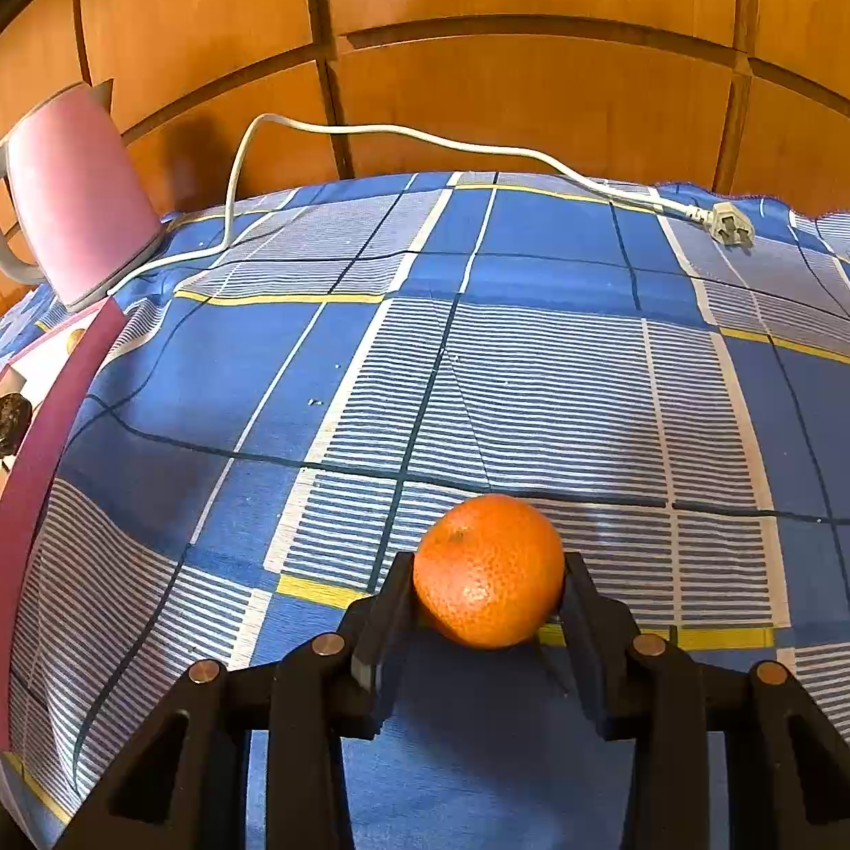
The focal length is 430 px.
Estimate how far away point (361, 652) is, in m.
0.072
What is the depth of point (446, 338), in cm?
19.4
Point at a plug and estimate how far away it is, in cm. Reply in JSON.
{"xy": [732, 224], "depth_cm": 24.5}
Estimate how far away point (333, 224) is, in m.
0.281
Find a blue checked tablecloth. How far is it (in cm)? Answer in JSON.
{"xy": [566, 356], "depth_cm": 18.3}
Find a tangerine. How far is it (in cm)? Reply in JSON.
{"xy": [490, 556], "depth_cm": 9.5}
